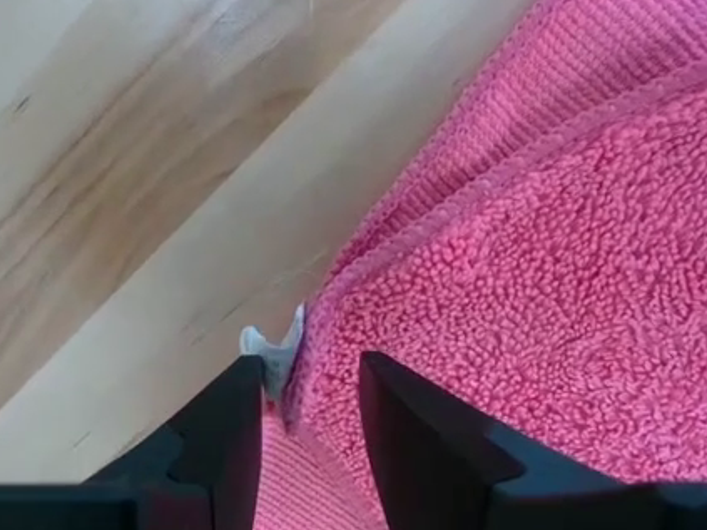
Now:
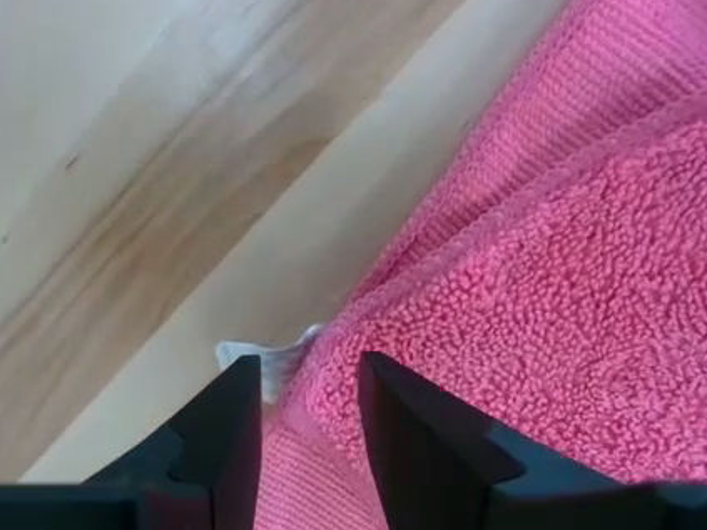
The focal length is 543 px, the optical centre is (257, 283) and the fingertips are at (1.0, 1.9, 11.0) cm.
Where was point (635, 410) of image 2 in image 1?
[608, 391]
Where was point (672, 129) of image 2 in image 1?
[676, 97]
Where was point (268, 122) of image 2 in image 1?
[244, 66]
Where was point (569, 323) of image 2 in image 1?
[549, 300]
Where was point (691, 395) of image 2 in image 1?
[665, 377]
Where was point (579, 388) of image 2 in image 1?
[554, 367]
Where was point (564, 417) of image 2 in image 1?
[536, 396]
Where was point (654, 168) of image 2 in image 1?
[652, 139]
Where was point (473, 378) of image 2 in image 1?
[447, 353]
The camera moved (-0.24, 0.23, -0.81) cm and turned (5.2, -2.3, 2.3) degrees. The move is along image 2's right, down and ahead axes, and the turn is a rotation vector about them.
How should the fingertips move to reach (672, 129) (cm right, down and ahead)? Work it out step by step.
In image 1: (676, 97)
Lens distortion: small
With the camera's turn undone = (676, 97) rotated by (-5.2, 2.3, -2.3) degrees = (692, 129)
Parallax in x = 692 - 672 = 20 px
Pixels from centre = 692 - 257 = 435 px
Depth = (focal length × move right - pixels from centre × move ahead) / parallax = (543 × (-0.24) - 435 × (-0.81)) / 20 = (-130.32 - (-352.35)) / 20 = 222.03 / 20 = 11.1 cm
Right of the camera = (x - centre x) × depth / focal length = (672 - 257) × 11.1 / 543 = 8.5 cm
Down from the camera = (y - centre y) × depth / focal length = (129 - 283) × 11.1 / 543 = -3.1 cm
Offset = (right, down, depth) - fingertips = (8.5, -3.1, 11.1) - (1.0, 1.9, 11.0) = (7.5, -5.0, 0.1) cm
Would the fingertips close on that exact spot? no
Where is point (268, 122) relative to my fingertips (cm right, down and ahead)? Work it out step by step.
In image 1: (244, 66)
Lens distortion: small
With the camera's turn undone = (244, 66) rotated by (-5.2, 2.3, -2.3) degrees = (258, 122)
Parallax in x = 258 - 268 = -10 px
Pixels from centre = 258 - 257 = 1 px
Depth = (focal length × move right - pixels from centre × move ahead) / parallax = (543 × (-0.24) - 1 × (-0.81)) / (-10) = (-130.32 - (-0.81)) / (-10) = -129.51 / (-10) = 13.0 cm
Right of the camera = (x - centre x) × depth / focal length = (268 - 257) × 13.0 / 543 = 0.3 cm
Down from the camera = (y - centre y) × depth / focal length = (122 - 283) × 13.0 / 543 = -3.9 cm
Offset = (right, down, depth) - fingertips = (0.3, -3.9, 13.0) - (1.0, 1.9, 11.0) = (-0.7, -5.8, 2.0) cm
Would the fingertips close on that exact spot? no
